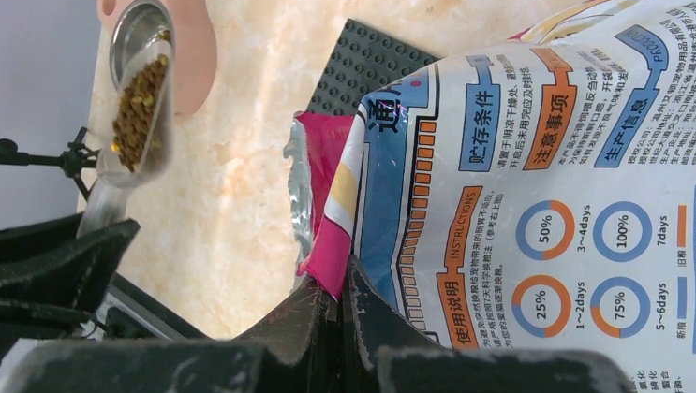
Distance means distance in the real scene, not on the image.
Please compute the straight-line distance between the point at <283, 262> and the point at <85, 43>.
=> about 54.5 cm
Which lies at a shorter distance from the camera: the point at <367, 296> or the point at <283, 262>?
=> the point at <367, 296>
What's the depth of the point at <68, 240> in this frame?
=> about 32.7 cm
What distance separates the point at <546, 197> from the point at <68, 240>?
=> about 35.1 cm
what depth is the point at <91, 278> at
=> about 31.7 cm
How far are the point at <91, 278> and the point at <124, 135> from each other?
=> about 11.7 cm
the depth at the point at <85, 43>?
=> about 68.8 cm
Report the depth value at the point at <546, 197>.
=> about 18.5 cm
